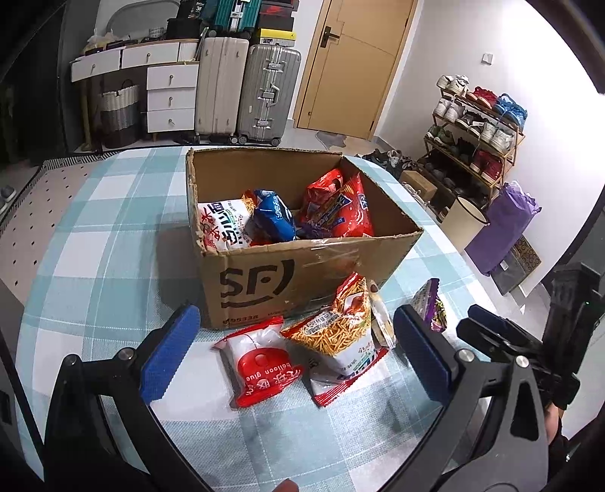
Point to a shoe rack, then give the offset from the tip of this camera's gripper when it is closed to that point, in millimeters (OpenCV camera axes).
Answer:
[476, 128], offset (1118, -719, 866)

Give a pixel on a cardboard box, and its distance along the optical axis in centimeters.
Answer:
[287, 280], 16.8 centimeters

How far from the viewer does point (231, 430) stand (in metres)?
0.13

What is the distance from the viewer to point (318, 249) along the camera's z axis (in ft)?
0.51

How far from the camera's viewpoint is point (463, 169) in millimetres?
1312

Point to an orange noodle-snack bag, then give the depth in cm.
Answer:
(336, 329), 16.0 cm

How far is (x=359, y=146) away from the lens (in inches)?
80.65

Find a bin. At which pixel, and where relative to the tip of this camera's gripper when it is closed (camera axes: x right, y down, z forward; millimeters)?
(465,223), offset (917, -122, 891)

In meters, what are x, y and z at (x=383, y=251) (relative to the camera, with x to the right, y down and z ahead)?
(0.076, 0.010, 0.193)

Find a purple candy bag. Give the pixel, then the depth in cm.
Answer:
[431,302], 19.8 cm

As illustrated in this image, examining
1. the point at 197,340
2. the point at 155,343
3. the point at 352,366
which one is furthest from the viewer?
the point at 197,340

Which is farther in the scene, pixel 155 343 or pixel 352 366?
pixel 352 366

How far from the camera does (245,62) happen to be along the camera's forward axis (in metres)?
1.10

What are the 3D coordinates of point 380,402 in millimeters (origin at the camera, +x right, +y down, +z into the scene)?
(80, 154, 171)

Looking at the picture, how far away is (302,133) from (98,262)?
6.603 feet

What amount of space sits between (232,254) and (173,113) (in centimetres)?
155.1

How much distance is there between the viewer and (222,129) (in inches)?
55.16

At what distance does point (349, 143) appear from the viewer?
2.04 m

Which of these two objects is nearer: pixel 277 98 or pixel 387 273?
pixel 387 273

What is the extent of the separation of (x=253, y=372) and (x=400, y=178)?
157.1 cm

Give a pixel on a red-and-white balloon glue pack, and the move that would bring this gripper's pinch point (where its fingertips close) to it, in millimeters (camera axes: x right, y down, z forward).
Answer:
(260,363), offset (-27, 61, 31)

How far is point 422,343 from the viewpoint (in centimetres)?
7.5

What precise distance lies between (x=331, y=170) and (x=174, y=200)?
231 mm
